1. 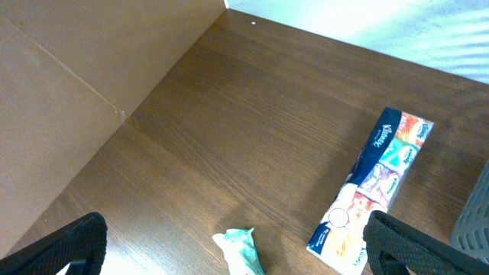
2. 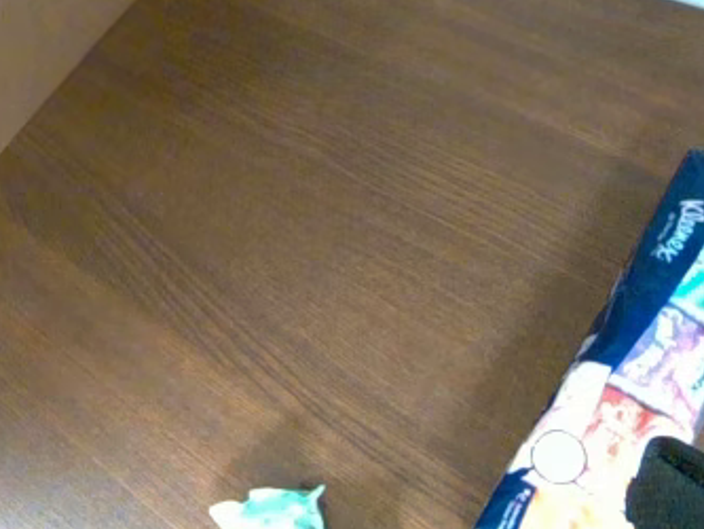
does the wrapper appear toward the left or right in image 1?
right

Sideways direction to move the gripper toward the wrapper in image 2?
right

